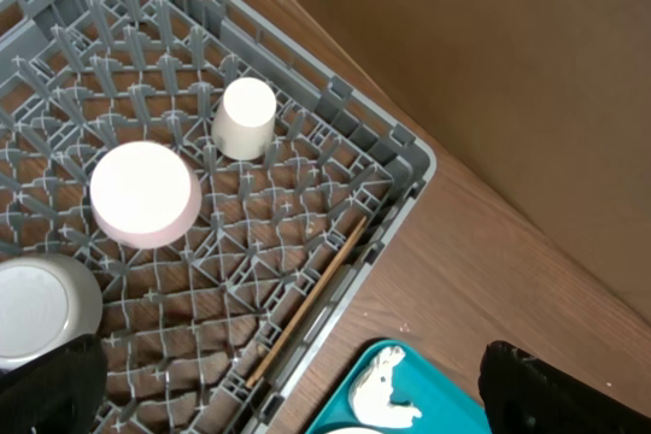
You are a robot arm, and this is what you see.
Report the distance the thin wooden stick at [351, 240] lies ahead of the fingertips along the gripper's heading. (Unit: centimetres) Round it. roughly 37cm
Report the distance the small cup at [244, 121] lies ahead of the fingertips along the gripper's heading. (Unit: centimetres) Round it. roughly 35cm
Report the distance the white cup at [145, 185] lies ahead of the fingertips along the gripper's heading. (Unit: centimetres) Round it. roughly 30cm
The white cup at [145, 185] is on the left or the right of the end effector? left
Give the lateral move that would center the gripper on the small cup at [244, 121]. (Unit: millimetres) 54mm left
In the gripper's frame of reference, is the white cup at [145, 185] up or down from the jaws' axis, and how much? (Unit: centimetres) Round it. 7cm down
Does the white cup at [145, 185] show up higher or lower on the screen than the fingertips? higher
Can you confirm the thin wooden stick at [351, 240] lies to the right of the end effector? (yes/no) yes
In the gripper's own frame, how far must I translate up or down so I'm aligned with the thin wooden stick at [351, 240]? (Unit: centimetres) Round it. 18cm down
